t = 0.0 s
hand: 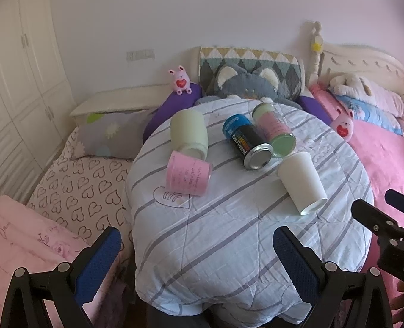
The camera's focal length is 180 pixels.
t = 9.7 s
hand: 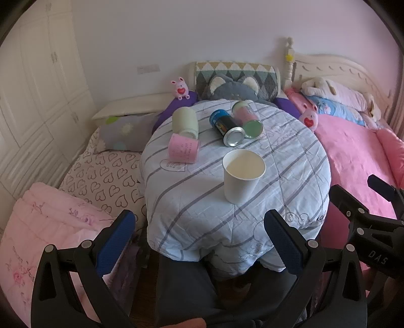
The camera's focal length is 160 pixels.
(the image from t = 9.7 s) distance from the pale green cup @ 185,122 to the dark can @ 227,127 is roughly 11.3 centimeters
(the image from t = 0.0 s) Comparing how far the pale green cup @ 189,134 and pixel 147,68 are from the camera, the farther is pixel 147,68.
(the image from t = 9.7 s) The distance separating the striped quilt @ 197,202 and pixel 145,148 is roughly 25.0 centimeters.
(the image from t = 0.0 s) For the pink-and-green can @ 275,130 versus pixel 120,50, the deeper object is pixel 120,50.
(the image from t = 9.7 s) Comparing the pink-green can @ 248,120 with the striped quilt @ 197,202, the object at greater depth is the pink-green can.
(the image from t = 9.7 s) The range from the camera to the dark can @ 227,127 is 38.3 centimeters.
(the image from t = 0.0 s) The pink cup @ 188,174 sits 27.6 centimeters from the camera.
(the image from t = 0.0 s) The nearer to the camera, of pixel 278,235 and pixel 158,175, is pixel 278,235.
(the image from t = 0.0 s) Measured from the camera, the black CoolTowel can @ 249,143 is 31.9 centimeters away.
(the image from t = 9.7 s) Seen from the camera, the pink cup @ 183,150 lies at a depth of 34.8 centimeters.
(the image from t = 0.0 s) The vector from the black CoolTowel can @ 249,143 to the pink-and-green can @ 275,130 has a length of 7.6 centimeters.
